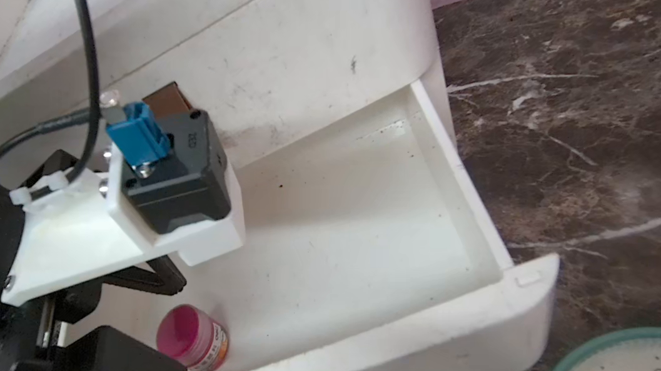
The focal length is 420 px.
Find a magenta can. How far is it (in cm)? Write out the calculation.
Location: (192, 337)
Endpoints: (163, 319), (224, 359)
Apparent span = √((224 - 163)² + (359 - 319)²) = 73 px
Actual span ≈ 4.5 cm
Depth = focal length · actual span / apparent span = 420 · 4.5 / 73 = 25.9 cm
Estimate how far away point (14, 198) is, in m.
0.176
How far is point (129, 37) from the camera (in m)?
0.189
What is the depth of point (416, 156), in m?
0.282
